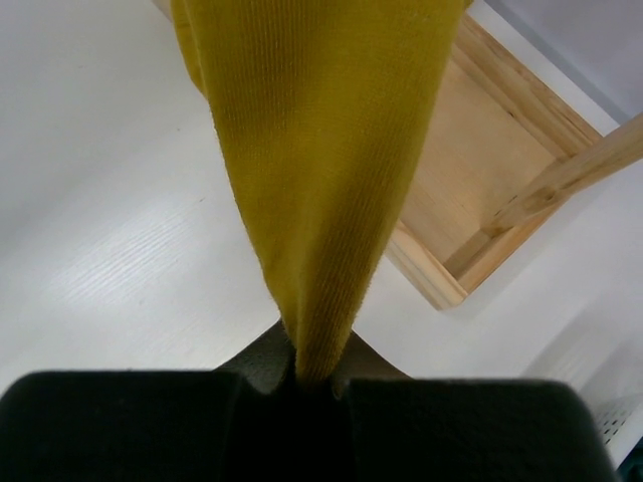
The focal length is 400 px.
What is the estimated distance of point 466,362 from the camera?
38.0 cm

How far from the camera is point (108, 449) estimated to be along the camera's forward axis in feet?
0.099

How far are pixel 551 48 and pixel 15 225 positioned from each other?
0.649 meters

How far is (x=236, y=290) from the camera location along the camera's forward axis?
0.384 metres

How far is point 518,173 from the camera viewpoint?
42.8 cm

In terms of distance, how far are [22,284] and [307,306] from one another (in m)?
0.410

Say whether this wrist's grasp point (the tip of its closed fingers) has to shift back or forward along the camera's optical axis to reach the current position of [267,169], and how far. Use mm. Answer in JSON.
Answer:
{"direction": "back", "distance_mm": 58}

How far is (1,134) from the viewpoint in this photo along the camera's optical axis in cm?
41.1

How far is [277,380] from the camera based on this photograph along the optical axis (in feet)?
0.233

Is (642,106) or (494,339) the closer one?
(494,339)

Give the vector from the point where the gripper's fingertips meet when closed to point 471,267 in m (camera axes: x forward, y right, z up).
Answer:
(0.203, 0.138, -0.001)

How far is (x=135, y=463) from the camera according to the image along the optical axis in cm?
3.0

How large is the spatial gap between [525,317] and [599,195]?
170mm

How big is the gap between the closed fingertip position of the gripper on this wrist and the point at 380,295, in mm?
252

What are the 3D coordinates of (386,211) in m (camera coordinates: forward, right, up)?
(0.074, 0.012, 0.006)

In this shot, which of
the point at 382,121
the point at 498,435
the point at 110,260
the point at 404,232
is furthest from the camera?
the point at 110,260

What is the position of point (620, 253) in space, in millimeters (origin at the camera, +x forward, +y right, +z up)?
(418, 321, -10)

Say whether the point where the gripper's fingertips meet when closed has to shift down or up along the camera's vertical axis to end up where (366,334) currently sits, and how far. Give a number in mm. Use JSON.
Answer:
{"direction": "down", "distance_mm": 68}

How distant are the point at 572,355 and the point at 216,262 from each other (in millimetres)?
365

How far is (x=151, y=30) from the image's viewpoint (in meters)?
0.452

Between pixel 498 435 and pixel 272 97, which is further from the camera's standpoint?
pixel 272 97

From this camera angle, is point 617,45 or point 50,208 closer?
point 50,208

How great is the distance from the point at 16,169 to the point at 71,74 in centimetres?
12.1

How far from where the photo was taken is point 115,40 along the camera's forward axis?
0.446 metres

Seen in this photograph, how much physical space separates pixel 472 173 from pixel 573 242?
130mm

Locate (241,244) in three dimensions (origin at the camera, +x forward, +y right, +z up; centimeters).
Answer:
(39.6, -8.0, 0.0)

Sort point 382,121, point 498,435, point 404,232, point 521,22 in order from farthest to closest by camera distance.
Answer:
point 521,22, point 404,232, point 382,121, point 498,435
